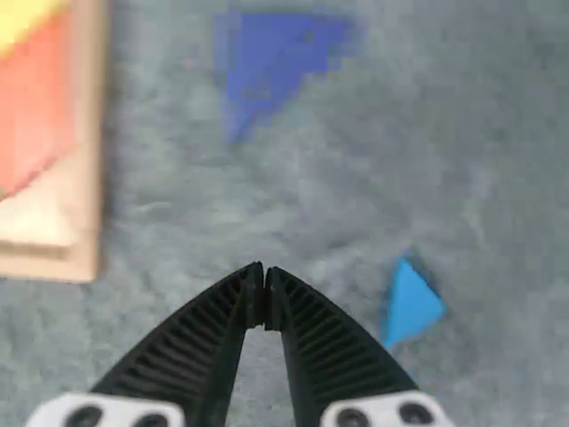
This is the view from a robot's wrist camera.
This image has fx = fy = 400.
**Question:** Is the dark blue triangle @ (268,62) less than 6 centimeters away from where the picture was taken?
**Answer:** no

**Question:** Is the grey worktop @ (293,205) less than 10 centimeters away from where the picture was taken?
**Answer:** no

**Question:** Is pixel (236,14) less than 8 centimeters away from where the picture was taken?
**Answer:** no

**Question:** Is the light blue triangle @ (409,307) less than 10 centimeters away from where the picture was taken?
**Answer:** no

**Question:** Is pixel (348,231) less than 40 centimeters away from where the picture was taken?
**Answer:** yes

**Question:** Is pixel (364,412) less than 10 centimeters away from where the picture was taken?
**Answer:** yes

